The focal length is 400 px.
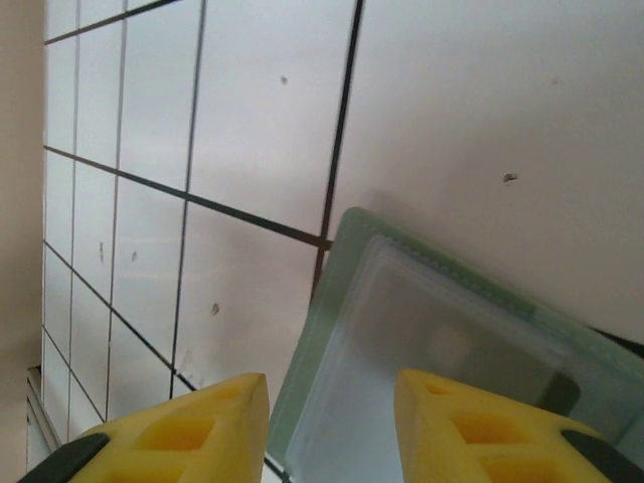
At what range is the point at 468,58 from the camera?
0.336 feet

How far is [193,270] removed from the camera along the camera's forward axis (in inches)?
8.12

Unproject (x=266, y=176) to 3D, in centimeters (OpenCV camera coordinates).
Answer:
(-2.3, -2.8, 16.2)

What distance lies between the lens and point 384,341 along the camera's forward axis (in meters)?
0.123

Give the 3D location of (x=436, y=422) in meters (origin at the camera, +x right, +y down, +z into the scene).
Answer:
(0.019, 0.029, 0.066)

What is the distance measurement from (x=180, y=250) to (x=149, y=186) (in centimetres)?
5.2

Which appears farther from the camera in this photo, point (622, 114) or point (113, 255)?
point (113, 255)

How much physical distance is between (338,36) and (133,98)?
17.3cm

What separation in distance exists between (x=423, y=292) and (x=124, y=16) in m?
0.265

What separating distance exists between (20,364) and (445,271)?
1.934 ft

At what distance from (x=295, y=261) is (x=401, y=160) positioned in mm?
57

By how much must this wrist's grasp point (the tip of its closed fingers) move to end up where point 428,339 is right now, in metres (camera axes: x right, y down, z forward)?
(0.028, -0.008, 0.019)

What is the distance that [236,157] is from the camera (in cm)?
17.5

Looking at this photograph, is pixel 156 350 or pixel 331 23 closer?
pixel 331 23

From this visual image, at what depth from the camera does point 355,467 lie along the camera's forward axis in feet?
0.436

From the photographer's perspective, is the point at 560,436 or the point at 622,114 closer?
the point at 560,436

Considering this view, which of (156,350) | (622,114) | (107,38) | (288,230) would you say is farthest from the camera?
(107,38)

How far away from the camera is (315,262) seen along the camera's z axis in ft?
0.475

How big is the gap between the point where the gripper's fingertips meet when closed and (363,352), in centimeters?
3.8

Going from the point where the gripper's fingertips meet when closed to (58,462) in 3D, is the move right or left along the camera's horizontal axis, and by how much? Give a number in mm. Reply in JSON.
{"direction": "left", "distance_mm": 41}

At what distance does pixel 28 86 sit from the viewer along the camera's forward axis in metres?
0.412

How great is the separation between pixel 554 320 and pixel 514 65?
61mm

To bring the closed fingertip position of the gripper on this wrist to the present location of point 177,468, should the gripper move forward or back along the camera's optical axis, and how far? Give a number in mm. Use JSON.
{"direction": "back", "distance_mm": 36}

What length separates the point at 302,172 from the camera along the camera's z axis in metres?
0.147

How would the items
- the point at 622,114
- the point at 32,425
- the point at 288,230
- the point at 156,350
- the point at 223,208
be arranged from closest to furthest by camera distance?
the point at 622,114
the point at 288,230
the point at 223,208
the point at 156,350
the point at 32,425

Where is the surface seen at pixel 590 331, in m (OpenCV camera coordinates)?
(0.059, 0.019, 0.086)

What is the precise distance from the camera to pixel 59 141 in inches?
14.59
